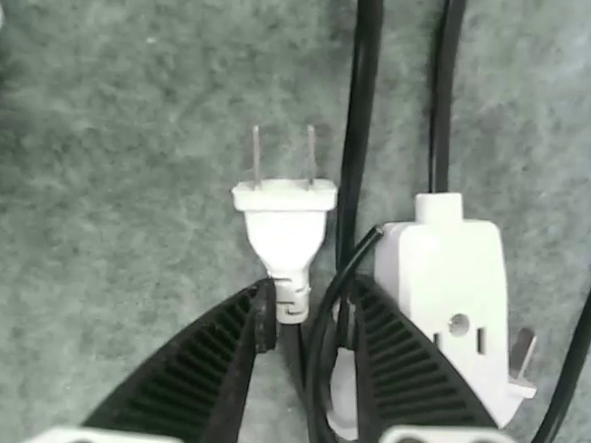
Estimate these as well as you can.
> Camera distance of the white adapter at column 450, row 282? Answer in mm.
114 millimetres
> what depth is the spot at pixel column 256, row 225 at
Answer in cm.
11.6 centimetres
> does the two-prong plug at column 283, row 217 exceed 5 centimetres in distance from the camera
yes
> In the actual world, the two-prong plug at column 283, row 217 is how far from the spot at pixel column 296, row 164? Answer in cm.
1.6 centimetres
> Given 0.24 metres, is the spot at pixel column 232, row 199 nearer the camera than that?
yes
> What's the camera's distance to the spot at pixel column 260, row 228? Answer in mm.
116 millimetres
